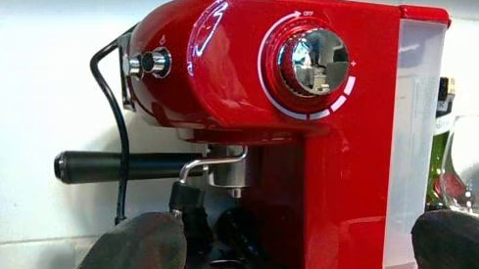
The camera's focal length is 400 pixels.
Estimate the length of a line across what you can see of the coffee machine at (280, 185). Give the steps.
Actual size: about 26.5 cm
Edge pixels: (107, 164), (424, 203)
Size in the image = sqrt((424 - 107)^2 + (203 - 164)^2) = 319 px
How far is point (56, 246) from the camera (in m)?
0.451
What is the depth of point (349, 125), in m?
0.285
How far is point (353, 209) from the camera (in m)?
0.300
